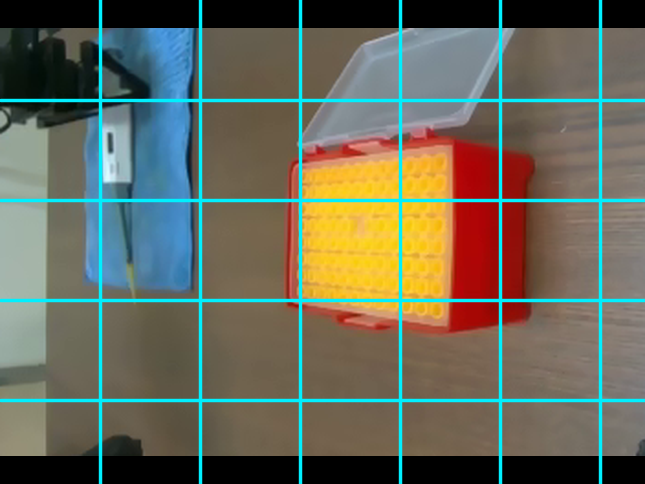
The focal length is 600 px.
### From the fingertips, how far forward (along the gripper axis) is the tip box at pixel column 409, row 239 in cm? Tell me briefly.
That'd be 17.4 cm.

